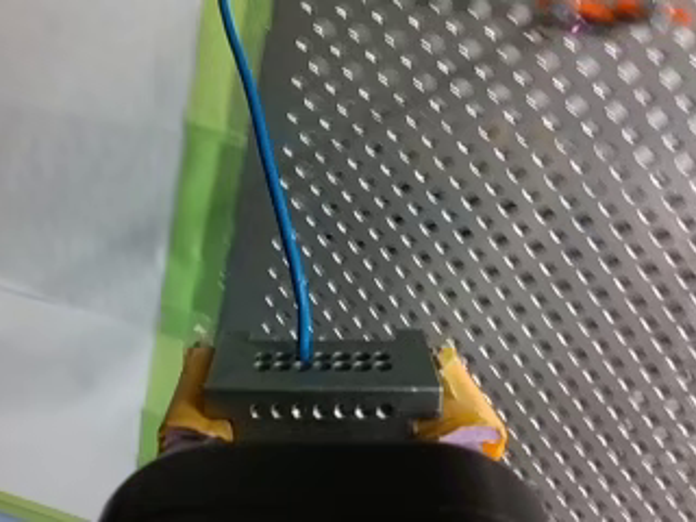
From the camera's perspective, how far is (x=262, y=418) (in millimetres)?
114

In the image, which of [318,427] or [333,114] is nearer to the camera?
[318,427]

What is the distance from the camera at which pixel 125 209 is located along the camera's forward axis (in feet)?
1.413

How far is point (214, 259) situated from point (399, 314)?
0.411 feet

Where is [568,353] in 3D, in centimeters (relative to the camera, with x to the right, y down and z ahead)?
(13.0, 5.5, 39.3)

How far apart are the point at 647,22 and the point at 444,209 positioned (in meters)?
0.134

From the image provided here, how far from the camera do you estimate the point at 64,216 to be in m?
0.446

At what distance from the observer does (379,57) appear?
0.363 metres

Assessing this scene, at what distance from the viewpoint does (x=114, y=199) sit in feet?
1.413

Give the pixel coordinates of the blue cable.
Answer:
(281, 218)

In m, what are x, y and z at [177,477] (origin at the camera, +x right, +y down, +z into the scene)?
(-0.020, 0.026, 0.077)

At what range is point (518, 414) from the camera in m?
0.412

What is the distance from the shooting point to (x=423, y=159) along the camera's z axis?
0.375m

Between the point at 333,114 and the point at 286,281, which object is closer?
the point at 333,114

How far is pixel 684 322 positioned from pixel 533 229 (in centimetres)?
9.7

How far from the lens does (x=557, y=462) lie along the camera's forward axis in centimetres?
41.7

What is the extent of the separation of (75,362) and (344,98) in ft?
0.936

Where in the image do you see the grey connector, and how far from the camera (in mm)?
(322,364), 121 mm

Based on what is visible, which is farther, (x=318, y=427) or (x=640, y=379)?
(x=640, y=379)
